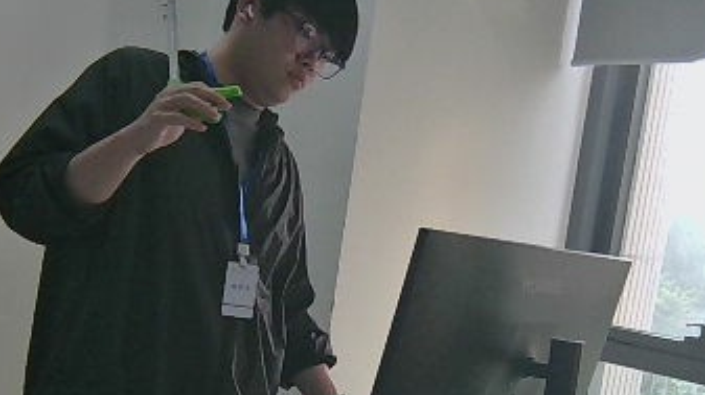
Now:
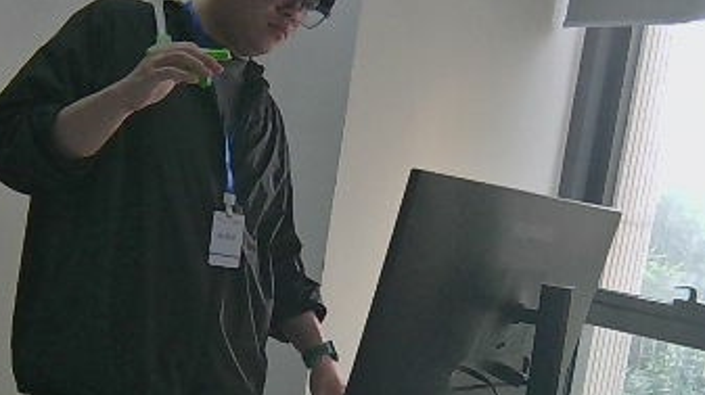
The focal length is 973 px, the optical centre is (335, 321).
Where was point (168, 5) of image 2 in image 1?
[183, 55]
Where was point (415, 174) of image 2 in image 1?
[424, 232]
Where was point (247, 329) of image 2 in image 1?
[259, 380]
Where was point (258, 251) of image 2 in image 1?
[271, 301]
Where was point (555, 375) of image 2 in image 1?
out of view
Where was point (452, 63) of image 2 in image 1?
[461, 104]
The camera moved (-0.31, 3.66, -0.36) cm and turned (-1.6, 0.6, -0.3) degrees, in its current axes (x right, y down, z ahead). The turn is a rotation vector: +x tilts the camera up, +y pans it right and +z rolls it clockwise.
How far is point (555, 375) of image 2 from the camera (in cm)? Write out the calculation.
In image 1: out of view, so can't triangulate
Depth ≈ 124.7 cm
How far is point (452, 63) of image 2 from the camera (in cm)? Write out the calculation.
In image 1: (461, 104)
Lens distortion: small
With the camera's turn undone = (461, 104) rotated by (1.6, -0.6, 0.3) degrees = (453, 76)
Parallax in y = 76 - 63 = 13 px
Pixels from centre = 76 - 321 = -245 px
Depth = (focal length * move down - pixels from centre * move ahead) / parallax = (973 * 3.66 - (-245) * (-0.36)) / 13 = (3561.18 - 88.2) / 13 = 3472.98 / 13 = 267.2 cm
